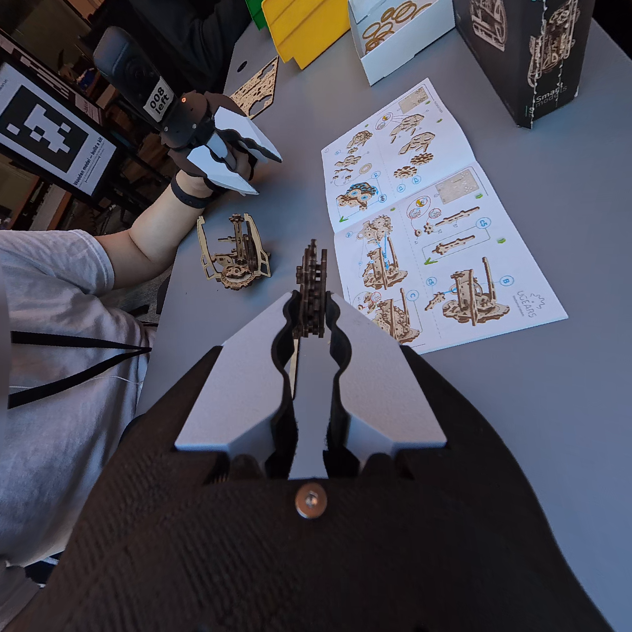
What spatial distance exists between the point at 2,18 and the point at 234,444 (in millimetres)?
6982

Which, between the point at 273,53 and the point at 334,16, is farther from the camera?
the point at 273,53

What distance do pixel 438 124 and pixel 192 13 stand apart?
99.2 centimetres

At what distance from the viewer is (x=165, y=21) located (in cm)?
76.5

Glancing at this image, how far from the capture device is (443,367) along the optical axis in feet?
0.621

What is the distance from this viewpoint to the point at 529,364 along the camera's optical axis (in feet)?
0.538

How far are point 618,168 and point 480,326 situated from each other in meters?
0.134

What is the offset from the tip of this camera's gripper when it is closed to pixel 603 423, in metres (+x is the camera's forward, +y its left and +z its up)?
(-0.014, -0.153, -0.070)

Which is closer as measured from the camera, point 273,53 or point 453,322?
point 453,322

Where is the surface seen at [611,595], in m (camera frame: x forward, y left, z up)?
(0.120, -0.134, -0.127)

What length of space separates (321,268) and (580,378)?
0.159 metres

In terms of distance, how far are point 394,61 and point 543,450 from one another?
1.412ft

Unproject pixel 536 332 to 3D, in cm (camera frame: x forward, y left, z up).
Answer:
(16.8, -13.9, -1.1)

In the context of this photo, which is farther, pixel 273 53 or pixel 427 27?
pixel 273 53

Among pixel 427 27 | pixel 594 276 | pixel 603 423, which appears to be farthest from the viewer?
pixel 427 27

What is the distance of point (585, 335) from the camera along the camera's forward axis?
0.155m

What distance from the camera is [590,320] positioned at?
156mm

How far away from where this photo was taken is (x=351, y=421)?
6.9 cm

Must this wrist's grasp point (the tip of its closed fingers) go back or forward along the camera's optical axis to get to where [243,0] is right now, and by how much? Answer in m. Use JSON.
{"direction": "forward", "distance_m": 0.618}

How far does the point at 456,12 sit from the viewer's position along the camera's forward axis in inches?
11.04

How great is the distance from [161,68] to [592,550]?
1.590 m

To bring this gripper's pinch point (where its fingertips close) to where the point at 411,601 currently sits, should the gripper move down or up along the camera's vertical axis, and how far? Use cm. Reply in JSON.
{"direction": "down", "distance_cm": 5.5}

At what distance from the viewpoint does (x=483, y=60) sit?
0.249 metres

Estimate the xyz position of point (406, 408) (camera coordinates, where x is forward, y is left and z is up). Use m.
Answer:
(0.072, -0.025, -0.025)

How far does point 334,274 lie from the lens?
27.5cm

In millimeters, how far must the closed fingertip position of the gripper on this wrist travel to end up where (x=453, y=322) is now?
113

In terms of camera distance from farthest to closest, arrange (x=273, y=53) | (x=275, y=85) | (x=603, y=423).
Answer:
(x=273, y=53) → (x=275, y=85) → (x=603, y=423)
